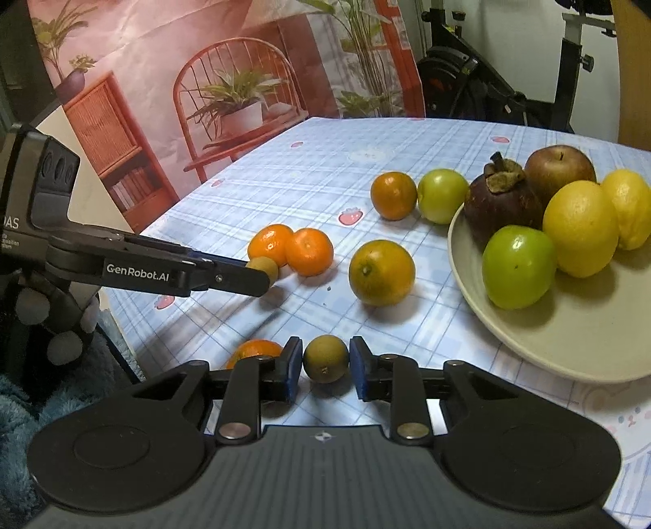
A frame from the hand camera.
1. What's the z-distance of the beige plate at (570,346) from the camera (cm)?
Around 13cm.
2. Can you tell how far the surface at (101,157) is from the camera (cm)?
Looks like 74cm.
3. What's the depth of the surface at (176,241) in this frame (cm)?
I'd say 39cm.
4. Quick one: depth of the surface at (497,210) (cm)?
Roughly 17cm from the viewpoint.
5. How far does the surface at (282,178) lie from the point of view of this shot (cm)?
42cm.
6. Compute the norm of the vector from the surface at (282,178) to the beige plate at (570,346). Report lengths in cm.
40cm
